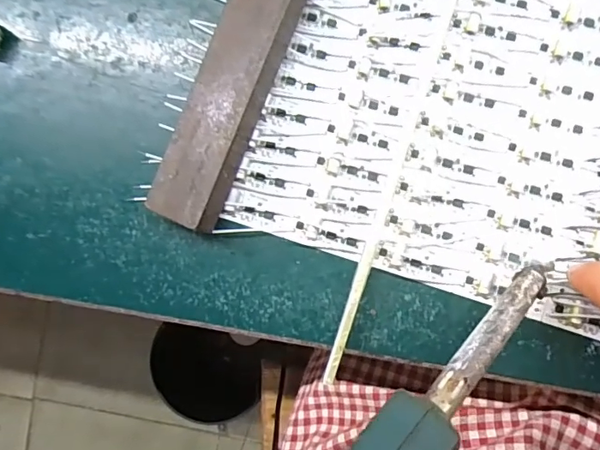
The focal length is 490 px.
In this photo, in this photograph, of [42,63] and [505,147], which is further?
[42,63]

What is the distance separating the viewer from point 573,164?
234 millimetres

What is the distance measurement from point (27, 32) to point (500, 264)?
282 mm

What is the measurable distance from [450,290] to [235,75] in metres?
0.15

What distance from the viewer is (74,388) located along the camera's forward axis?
3.425 feet

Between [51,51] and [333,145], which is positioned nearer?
[333,145]

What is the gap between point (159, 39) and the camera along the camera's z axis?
279mm

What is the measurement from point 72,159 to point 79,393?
0.89m

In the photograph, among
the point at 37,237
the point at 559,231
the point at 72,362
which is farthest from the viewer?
the point at 72,362

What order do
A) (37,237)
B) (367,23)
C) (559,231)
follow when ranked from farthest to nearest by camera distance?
1. (37,237)
2. (367,23)
3. (559,231)

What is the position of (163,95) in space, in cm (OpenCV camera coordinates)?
(-7.2, -7.0, 27.6)

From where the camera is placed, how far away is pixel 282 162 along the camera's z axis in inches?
10.38

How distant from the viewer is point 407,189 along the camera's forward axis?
0.25 metres

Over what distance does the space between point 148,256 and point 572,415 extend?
266 millimetres

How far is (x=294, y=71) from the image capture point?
264mm

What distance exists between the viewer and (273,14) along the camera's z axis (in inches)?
9.66

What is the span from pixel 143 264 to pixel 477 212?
179mm

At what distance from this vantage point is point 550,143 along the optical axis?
0.776 ft

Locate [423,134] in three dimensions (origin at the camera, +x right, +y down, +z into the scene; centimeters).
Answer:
(6.5, -4.7, 24.9)

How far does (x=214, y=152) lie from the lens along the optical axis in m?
0.25

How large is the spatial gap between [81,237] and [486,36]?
0.24 metres

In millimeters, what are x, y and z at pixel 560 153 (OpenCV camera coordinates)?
(132, -36, 236)

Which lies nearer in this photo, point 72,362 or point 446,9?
point 446,9
